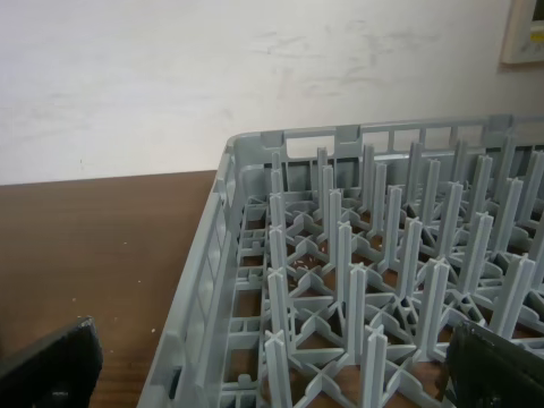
Along the viewing direction, how far away is the rack seen at (401, 282), in m? Round it. Number only.
=> 0.31
Along the viewing direction, how far away is the spot at (507, 185), in m? Round it. Number only.
=> 0.33
Along the viewing direction, how far away is the spot at (263, 222), in m? Round it. Number only.
=> 0.45
Along the viewing direction, how far away is the spot at (132, 149), in m? Round it. Number only.
=> 0.62
Along the viewing direction, how far away is the spot at (274, 223), in m? Round it. Number only.
=> 0.41
Along the viewing direction, how far away is the spot at (132, 50), in m? Round it. Number only.
=> 0.55
dist the rack seen at (401, 282) to the spot at (132, 50), in m? Round it. Number only.
=> 0.50
Please tell me the depth of the spot at (257, 195) as seen from the camera. Give it in m. Round it. Number only.
=> 0.50
